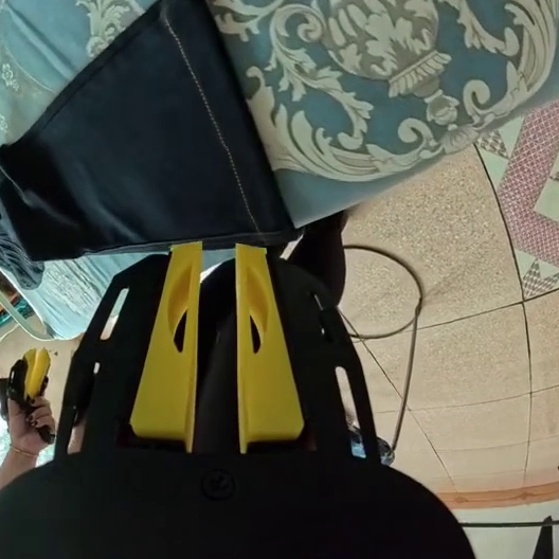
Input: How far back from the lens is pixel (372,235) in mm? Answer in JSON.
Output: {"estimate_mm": 861}
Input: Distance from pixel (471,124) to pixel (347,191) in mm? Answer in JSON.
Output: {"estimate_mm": 103}
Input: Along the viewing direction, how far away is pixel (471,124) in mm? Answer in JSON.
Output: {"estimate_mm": 157}
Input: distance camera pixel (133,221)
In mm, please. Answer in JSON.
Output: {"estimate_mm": 320}
